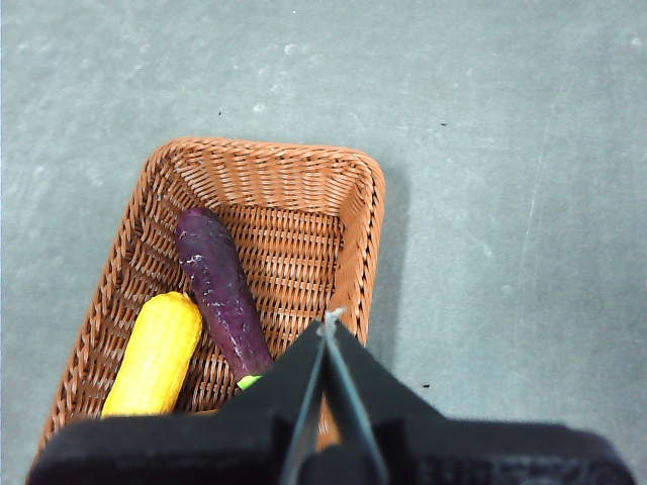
Query: I'd like the distance from the camera to the yellow vegetable near (x=157, y=354).
Result: 30.9 cm.
Query: What depth does the camera see pixel (x=581, y=16) at?
Result: 47.8 cm.
Query: How far is the yellow vegetable near (x=157, y=354) located from pixel (x=509, y=113)?
Result: 37.0 cm.
Query: distance from camera to pixel (x=324, y=308)?
Result: 36.2 cm.
